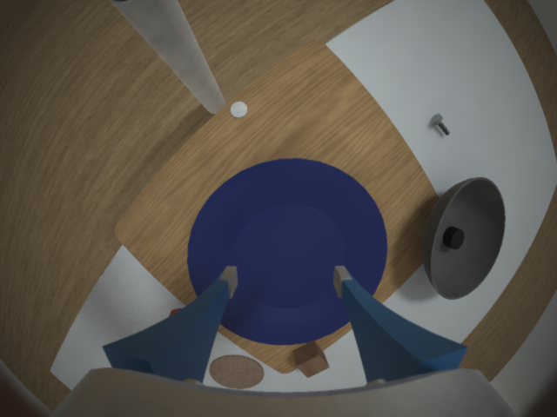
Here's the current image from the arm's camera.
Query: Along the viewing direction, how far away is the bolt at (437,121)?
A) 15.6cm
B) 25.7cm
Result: B
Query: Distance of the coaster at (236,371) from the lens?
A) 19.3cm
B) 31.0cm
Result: B
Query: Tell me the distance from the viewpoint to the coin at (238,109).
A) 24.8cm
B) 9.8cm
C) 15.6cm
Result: A
